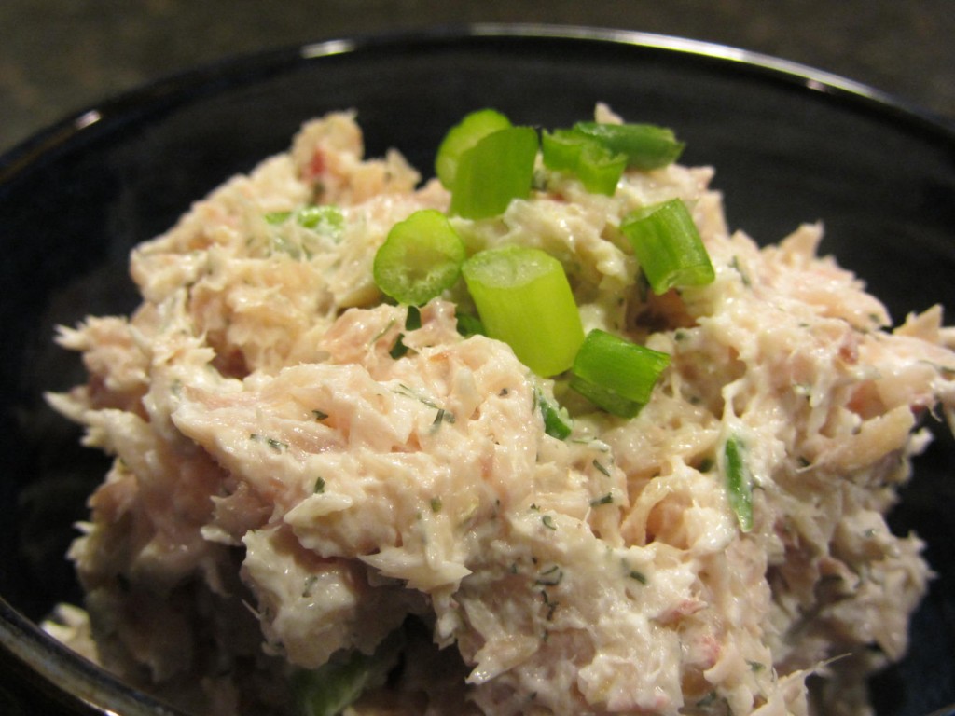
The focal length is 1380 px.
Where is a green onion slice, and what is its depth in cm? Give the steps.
Location: (526, 306)
Endpoints: (485, 250), (570, 364)
Size in pixels = √((570 − 485)² + (364 − 250)²) = 142 px
True size ≈ 1.1 cm
Depth = focal length × true size / size in pixels = 1380 × 1.1 / 142 = 10.7 cm
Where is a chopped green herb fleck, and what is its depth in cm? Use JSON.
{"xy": [739, 482], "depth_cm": 10.3}
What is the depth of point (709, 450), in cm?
10.5
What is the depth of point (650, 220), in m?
0.11
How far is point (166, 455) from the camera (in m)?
0.11
